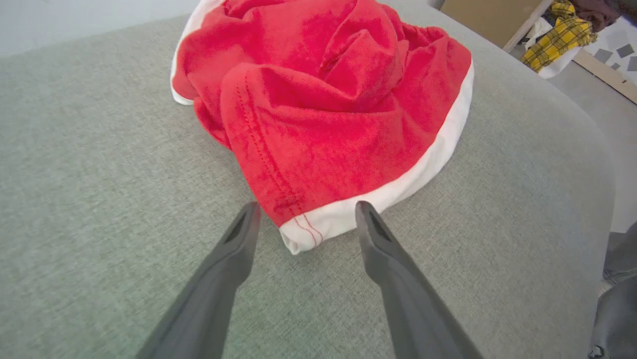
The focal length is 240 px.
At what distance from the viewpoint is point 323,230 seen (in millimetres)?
122

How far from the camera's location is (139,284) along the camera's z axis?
0.342 ft

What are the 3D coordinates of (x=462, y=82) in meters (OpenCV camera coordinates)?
(0.129, -0.080, 0.215)

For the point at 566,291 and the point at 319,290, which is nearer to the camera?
the point at 319,290

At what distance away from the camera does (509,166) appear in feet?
0.687

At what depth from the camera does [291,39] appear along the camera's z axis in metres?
0.170

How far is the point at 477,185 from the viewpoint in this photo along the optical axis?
0.609ft

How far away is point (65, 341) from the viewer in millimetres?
89

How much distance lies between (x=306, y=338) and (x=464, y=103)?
0.684ft

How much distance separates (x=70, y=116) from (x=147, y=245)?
0.108m

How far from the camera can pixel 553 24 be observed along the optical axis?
1.003 metres

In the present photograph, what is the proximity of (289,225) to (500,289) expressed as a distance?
14.0 cm

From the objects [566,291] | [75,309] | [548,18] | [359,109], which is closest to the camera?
[75,309]

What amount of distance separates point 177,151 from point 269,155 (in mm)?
63

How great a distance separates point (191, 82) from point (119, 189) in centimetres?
7.1

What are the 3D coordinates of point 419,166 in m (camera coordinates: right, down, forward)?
(0.066, -0.004, 0.156)

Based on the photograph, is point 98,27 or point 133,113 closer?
point 133,113

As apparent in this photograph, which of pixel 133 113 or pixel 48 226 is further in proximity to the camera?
pixel 133 113

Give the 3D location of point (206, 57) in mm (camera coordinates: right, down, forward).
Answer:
(-72, -76, 160)

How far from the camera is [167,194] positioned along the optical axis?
0.129 meters

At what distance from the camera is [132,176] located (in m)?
0.131

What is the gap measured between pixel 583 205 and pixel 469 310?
7.32 inches

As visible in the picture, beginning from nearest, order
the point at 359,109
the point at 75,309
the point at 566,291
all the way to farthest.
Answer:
the point at 75,309, the point at 359,109, the point at 566,291
